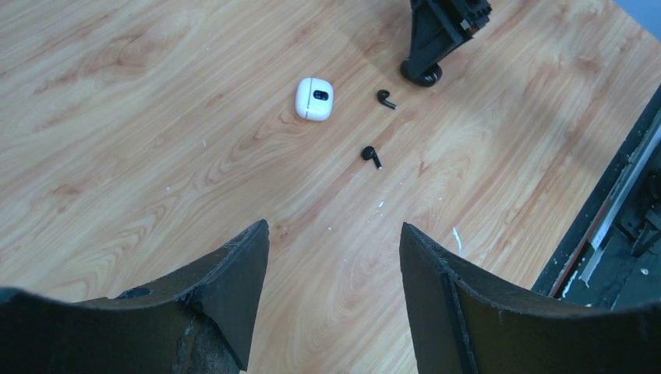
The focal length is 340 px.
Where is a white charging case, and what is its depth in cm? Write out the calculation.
Position in the image: (315, 97)
Opposite edges: (311, 119), (317, 78)
Span in the image = √((317 − 311)² + (119 − 78)²) = 41 px
Real span ≈ 5.2 cm
Distance = focal length × real span / span in the image = 340 × 5.2 / 41 = 43.1 cm
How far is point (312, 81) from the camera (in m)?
0.409
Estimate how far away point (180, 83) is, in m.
0.400
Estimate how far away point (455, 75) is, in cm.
48.2
